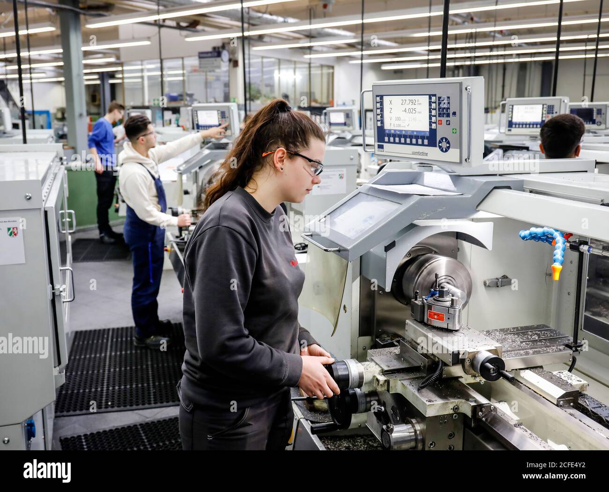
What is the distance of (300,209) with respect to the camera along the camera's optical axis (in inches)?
151

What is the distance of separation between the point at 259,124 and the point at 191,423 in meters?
0.77

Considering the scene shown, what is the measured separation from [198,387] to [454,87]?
1.19m

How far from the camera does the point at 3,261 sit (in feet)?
6.19

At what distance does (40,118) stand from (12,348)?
12.2 metres

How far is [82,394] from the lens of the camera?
3510 millimetres

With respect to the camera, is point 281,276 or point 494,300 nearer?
point 281,276

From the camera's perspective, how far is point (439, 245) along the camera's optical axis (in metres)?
2.00

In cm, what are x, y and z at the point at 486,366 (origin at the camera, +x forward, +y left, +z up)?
(145, -48, -32)

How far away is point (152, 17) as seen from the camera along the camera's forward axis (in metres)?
8.15

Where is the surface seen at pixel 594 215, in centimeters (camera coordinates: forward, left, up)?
(129, -68, 7)

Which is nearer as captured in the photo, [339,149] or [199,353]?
[199,353]

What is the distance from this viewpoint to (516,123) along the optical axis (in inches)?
225

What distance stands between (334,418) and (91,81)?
22764 millimetres

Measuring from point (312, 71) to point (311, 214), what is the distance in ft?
51.4

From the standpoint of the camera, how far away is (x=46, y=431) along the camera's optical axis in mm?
2543

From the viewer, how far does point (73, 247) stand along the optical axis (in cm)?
720

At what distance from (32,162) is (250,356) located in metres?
1.90

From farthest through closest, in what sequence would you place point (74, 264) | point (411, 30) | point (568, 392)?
point (411, 30)
point (74, 264)
point (568, 392)

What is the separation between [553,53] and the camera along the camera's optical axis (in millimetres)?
14250

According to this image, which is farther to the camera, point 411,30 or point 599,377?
point 411,30

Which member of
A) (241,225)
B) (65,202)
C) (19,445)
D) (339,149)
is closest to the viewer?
(241,225)

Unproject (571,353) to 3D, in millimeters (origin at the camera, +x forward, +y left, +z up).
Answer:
(1652, -807, -323)
